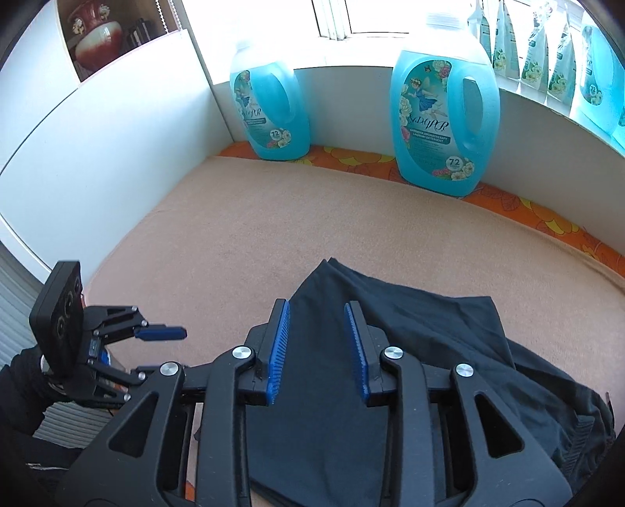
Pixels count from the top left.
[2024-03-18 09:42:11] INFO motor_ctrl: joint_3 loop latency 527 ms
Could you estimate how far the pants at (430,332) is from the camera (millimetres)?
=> 204
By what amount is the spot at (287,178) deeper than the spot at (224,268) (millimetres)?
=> 112
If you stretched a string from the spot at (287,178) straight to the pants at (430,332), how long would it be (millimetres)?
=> 358
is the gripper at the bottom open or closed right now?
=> it's open
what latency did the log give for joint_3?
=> 527 ms
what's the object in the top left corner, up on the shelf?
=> a dark red vase
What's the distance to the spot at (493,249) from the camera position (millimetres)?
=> 266
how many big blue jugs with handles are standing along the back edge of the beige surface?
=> there are two of them.
